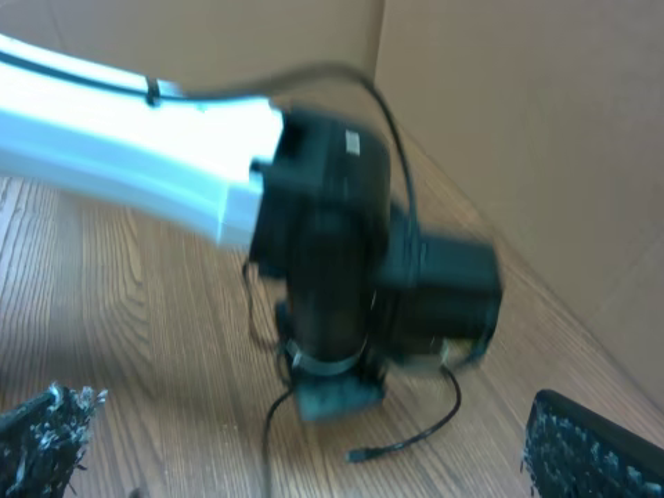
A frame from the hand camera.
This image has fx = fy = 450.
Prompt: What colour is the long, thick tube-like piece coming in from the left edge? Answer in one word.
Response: White

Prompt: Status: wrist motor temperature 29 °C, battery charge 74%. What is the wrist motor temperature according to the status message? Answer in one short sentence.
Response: The wrist motor temperature is 29 °C.

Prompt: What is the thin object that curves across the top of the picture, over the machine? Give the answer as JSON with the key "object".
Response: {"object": "cable"}

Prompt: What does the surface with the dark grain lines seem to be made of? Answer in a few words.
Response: Wood, or a wood-look material

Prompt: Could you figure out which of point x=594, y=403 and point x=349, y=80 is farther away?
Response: point x=349, y=80

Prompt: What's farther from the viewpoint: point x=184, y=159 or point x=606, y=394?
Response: point x=606, y=394

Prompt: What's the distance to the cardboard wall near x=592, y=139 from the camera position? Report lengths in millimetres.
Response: about 539mm

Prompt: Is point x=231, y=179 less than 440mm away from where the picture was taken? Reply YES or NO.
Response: YES

